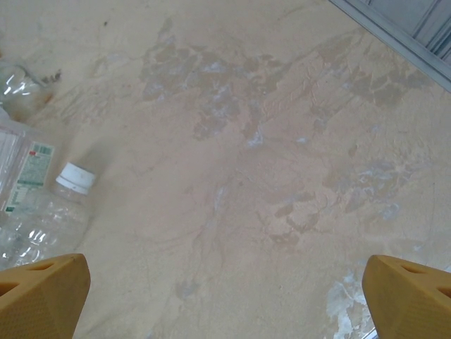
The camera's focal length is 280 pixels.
gripper to the white cap @ [74, 178]: go left or go right? Format: JSON
Answer: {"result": "left"}
